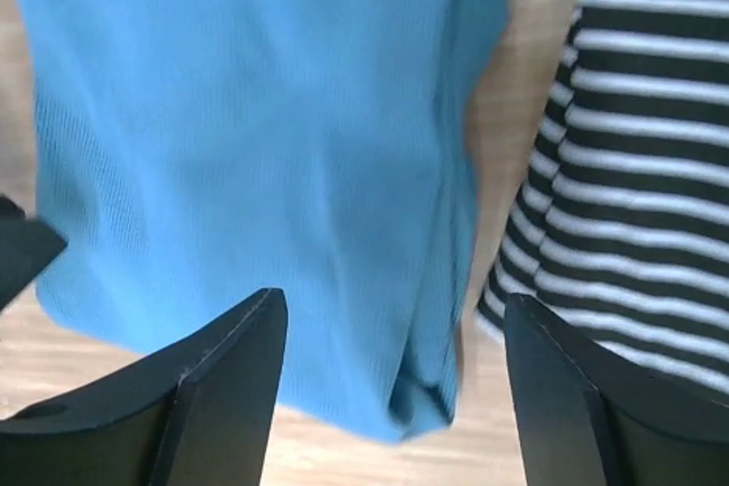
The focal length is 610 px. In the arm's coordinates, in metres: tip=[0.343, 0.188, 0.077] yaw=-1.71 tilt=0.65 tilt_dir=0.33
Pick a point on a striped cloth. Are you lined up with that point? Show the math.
Striped cloth: pixel (706, 207)
Where the gripper would land, going straight down: (423, 266)
Error right in the picture ≈ 0.070 m
Error up in the picture ≈ 0.023 m
Picture right, in the arm's axes = (cos(yaw), sin(yaw)) = (cos(-1.71), sin(-1.71)) = (-0.139, -0.990)
Picture up, in the arm's axes = (-sin(yaw), cos(yaw)) = (0.990, -0.139)
Move = error right · picture right + error up · picture up = 0.070 · (-0.139, -0.990) + 0.023 · (0.990, -0.139) = (0.013, -0.072) m
Target = tip + move = (0.343, 0.188) + (0.013, -0.072) = (0.356, 0.116) m
Distance to move = √(0.013² + (-0.072)²) = 0.073 m
Lined up (within 0.02 m)? 0.073 ≥ 0.02, so no
